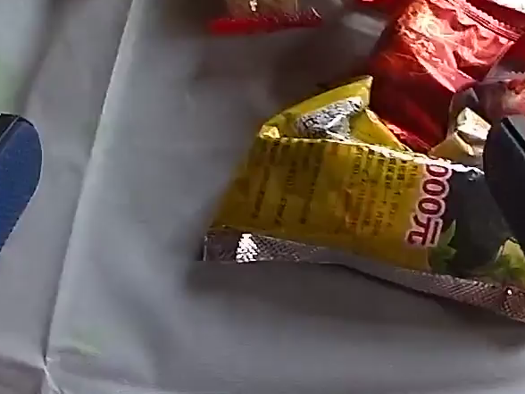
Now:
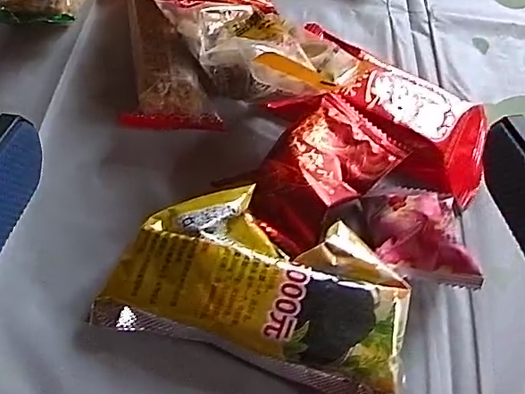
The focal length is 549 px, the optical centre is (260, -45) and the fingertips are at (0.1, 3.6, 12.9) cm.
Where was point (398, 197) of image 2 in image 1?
[517, 81]
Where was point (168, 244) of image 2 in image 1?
[290, 151]
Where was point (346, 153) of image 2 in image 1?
[456, 39]
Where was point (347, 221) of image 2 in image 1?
[472, 108]
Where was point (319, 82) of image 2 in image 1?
out of view
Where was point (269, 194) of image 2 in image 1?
[385, 87]
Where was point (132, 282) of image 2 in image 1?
[252, 203]
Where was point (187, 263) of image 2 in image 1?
[316, 169]
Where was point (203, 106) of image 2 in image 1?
[298, 2]
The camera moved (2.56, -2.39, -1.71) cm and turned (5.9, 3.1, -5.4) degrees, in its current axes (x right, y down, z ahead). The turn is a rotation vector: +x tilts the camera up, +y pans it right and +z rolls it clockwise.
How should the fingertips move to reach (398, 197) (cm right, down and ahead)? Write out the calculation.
Same point in image 1: (517, 81)
Lens distortion: too large to triangulate
Depth by eye: about 20.8 cm
Right of the camera: about 5.8 cm
Down from the camera: about 10.1 cm
From the fingertips = (right, down, depth) - fingertips = (5.8, 10.1, 20.8) - (0.1, 3.6, 12.9) = (5.7, 6.5, 7.9) cm
Would closing now pinch that exact spot? no
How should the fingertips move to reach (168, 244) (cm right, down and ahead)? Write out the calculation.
Same point in image 1: (290, 151)
Lens distortion: too large to triangulate
Depth by eye: about 16.6 cm
Right of the camera: about -3.1 cm
Down from the camera: about 9.8 cm
From the fingertips = (right, down, depth) - fingertips = (-3.1, 9.8, 16.6) - (0.1, 3.6, 12.9) = (-3.2, 6.2, 3.7) cm
Would closing now pinch that exact spot? no
